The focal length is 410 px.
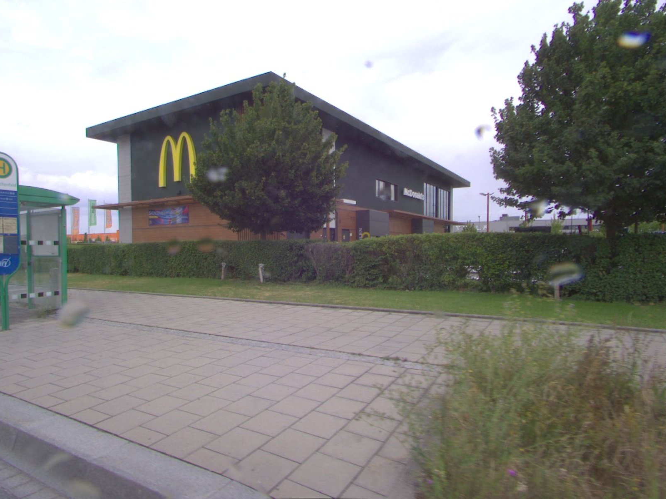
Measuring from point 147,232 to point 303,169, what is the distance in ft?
58.1

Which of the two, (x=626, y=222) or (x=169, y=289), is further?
(x=169, y=289)

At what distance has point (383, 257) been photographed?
11.6 metres

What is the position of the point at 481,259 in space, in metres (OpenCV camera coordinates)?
(3.58, 0.24, 10.05)

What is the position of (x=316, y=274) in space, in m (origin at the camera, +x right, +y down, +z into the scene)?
(-0.56, 0.78, 13.43)

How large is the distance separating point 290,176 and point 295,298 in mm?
4617

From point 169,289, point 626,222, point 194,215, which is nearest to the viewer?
point 626,222

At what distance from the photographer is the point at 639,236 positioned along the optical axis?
8464mm

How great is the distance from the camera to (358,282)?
11.9m

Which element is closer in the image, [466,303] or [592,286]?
[466,303]

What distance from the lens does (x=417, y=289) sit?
36.6 ft

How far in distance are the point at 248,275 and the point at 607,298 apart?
33.6 feet

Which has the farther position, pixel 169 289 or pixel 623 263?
pixel 169 289

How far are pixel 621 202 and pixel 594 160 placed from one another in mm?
898

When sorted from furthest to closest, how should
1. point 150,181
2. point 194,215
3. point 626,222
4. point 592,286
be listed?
point 150,181
point 194,215
point 592,286
point 626,222

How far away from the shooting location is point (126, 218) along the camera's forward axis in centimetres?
2789

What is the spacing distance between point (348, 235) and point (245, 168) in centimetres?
1744

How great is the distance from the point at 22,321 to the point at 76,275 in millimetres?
11927

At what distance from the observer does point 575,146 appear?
7478 mm

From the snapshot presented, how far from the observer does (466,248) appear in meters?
10.3

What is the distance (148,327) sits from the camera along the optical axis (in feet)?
22.0

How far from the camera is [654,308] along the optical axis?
24.7 feet

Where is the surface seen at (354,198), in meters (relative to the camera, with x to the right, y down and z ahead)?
(1.54, -3.67, 30.45)
